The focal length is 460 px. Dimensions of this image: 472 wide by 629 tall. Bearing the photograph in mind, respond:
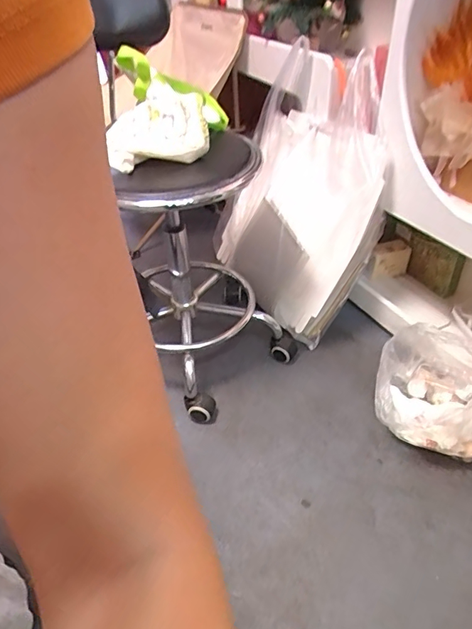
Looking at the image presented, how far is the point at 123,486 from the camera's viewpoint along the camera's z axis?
0.152 m

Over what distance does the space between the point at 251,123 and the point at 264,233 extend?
579 millimetres

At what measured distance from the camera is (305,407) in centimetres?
105.4

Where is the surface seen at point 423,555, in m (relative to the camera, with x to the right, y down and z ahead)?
(0.324, 0.416, 0.799)

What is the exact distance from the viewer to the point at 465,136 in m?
0.836

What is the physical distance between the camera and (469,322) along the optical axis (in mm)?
1117

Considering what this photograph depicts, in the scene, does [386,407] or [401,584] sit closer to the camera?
[401,584]

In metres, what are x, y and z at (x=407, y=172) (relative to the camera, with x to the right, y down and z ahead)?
(0.349, -0.290, 0.943)

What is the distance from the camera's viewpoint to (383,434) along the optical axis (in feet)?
3.182

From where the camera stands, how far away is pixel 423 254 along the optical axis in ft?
4.130

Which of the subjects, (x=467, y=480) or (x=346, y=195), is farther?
(x=346, y=195)

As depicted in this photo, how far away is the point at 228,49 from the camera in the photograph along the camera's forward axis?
152.4 cm

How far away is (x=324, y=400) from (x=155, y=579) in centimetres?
94.2

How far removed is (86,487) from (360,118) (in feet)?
3.386

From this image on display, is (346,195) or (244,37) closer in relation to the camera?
(346,195)

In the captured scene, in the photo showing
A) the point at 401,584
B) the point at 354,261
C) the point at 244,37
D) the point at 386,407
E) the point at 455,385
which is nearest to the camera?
the point at 401,584

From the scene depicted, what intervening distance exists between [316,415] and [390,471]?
19.3 cm

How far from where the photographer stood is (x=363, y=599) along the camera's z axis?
751mm

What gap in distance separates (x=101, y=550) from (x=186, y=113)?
82.8 centimetres

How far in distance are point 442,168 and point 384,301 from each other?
358 millimetres

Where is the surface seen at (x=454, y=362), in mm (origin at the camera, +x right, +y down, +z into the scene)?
(475, 104, 1003)

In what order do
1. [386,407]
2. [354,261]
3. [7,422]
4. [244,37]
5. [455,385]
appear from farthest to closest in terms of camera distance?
[244,37] > [354,261] > [455,385] > [386,407] > [7,422]

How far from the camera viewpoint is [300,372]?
1.141 meters
